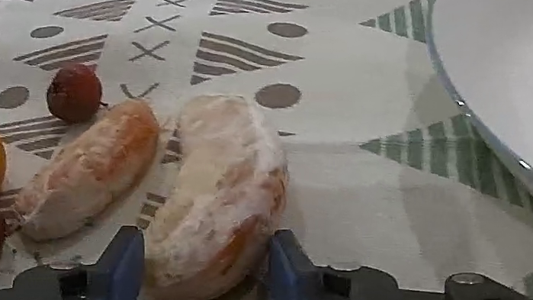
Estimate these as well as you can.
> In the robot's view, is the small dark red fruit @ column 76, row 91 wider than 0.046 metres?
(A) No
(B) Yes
A
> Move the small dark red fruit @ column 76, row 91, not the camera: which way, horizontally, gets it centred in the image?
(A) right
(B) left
A
